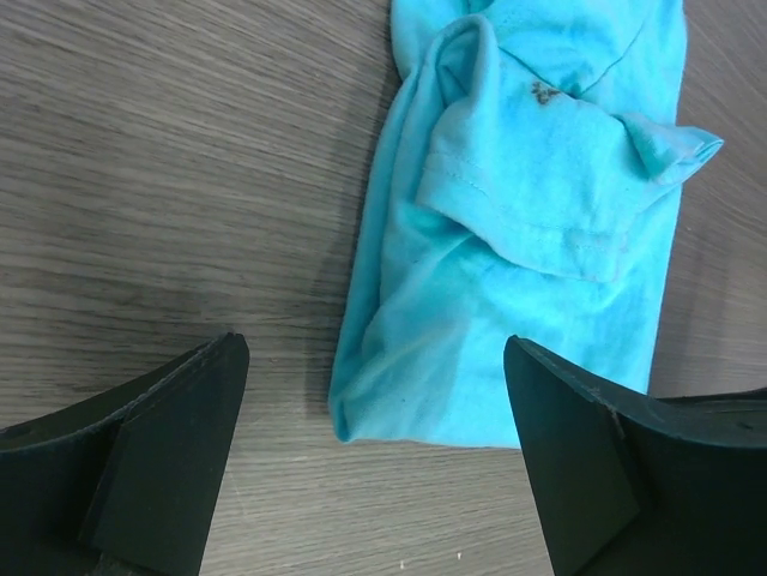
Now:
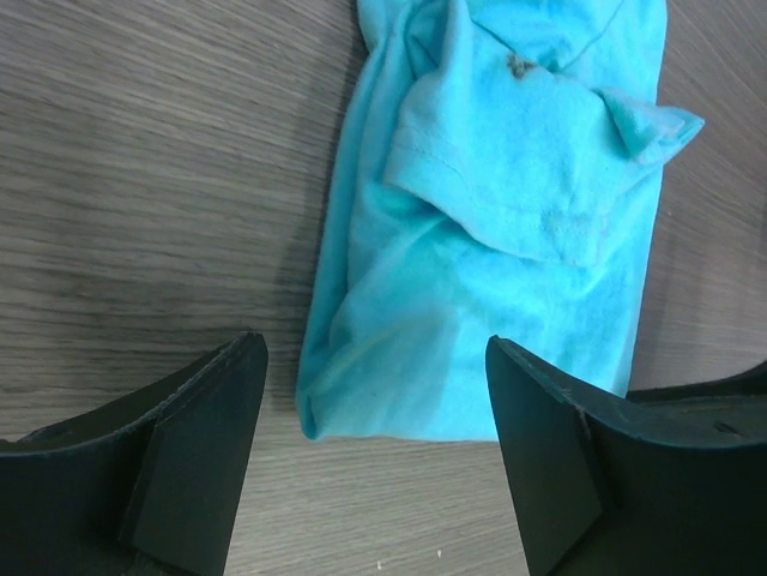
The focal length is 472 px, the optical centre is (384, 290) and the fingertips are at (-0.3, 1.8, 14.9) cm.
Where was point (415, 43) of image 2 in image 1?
[446, 72]
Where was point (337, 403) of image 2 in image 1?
[368, 408]
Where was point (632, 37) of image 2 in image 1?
[652, 60]
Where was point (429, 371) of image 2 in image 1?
[455, 379]
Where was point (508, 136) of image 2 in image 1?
[532, 158]
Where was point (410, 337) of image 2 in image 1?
[437, 347]
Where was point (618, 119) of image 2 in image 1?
[638, 142]
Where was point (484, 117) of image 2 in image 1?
[510, 140]
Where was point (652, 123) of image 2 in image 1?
[671, 146]
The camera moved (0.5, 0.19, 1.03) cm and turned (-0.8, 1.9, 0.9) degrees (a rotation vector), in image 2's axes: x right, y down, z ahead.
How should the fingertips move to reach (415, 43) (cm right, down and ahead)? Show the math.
Match in image 1: (446, 72)
Lens distortion: small
With the camera's turn undone = (446, 72) rotated by (0.8, -1.9, -0.9) degrees = (427, 64)
Shift in y = 64 − 43 = 21 px
Pixels from centre = 64 − 290 = -226 px
Depth = (focal length × move down − pixels from centre × move ahead) ÷ shift = (472 × 0.19 − (-226) × 1.03) ÷ 21 = (89.68 − (-232.78)) ÷ 21 = 322.46 ÷ 21 = 15.4 cm
Right of the camera = (x − centre x) × depth ÷ focal length = (415 − 384) × 15.4 ÷ 472 = 1.0 cm
Down from the camera = (y − centre y) × depth ÷ focal length = (43 − 290) × 15.4 ÷ 472 = -8.1 cm
Offset = (right, down, depth) − fingertips = (1.0, -8.1, 15.4) − (-0.3, 1.8, 14.9) = (1.3, -9.9, 0.5) cm
Is that point where the fingertips would close? no
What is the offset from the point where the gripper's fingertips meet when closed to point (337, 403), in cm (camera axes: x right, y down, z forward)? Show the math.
Match in image 1: (368, 408)
Lens distortion: small
With the camera's turn undone = (368, 408) rotated by (0.8, -1.9, -0.9) degrees = (354, 402)
Shift in x = 354 − 337 = 17 px
Pixels from centre = 354 − 384 = -30 px
Depth = (focal length × move right − pixels from centre × move ahead) ÷ shift = (472 × 0.5 − (-30) × 1.03) ÷ 17 = (236 − (-30.9)) ÷ 17 = 266.9 ÷ 17 = 15.7 cm
Right of the camera = (x − centre x) × depth ÷ focal length = (337 − 384) × 15.7 ÷ 472 = -1.6 cm
Down from the camera = (y − centre y) × depth ÷ focal length = (403 − 290) × 15.7 ÷ 472 = 3.8 cm
Offset = (right, down, depth) − fingertips = (-1.6, 3.8, 15.7) − (-0.3, 1.8, 14.9) = (-1.3, 2.0, 0.8) cm
Is that point where the fingertips would close? no
